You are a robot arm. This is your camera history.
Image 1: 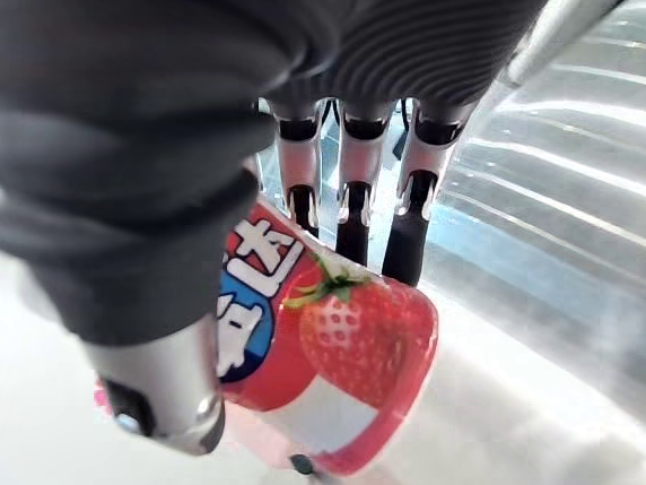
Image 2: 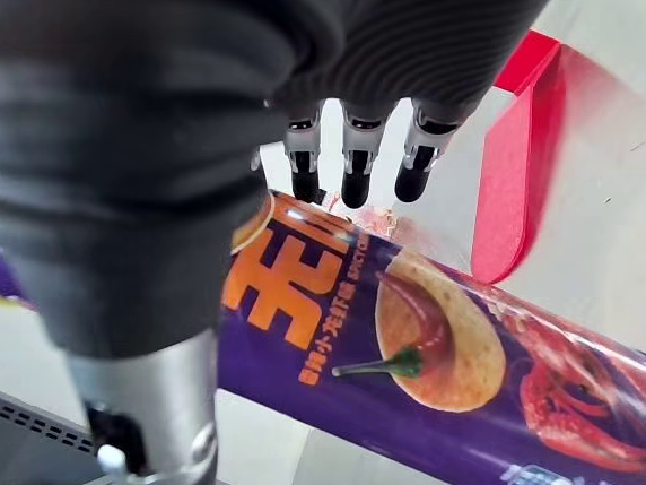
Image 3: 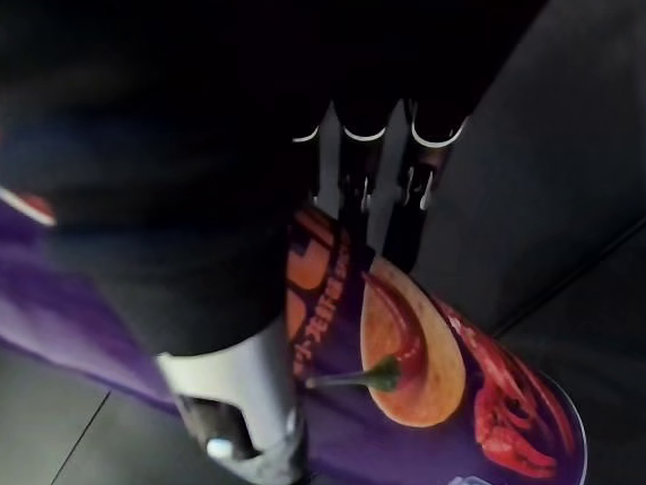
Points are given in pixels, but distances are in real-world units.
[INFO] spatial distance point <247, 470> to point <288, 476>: 0.011 m.
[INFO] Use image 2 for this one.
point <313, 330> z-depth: 0.087 m.
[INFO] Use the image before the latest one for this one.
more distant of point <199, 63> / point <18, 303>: Point <18, 303>.
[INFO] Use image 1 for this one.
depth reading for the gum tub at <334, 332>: 0.088 m.
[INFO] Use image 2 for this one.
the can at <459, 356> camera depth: 0.093 m.
